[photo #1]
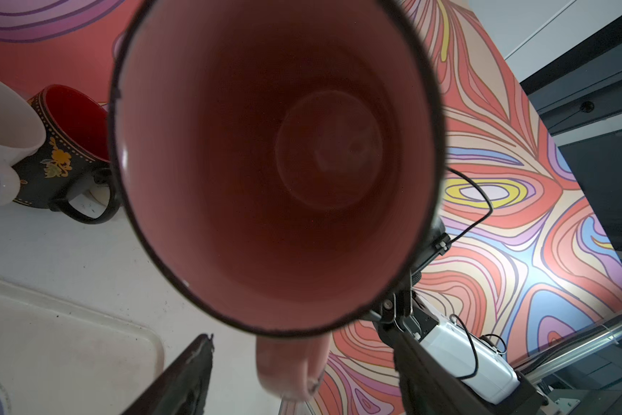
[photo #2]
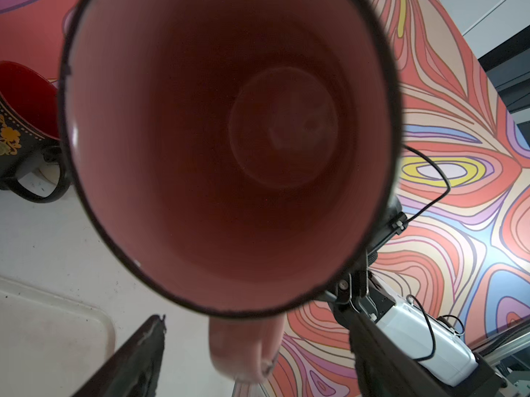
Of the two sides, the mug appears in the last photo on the left.
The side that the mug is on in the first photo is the left.
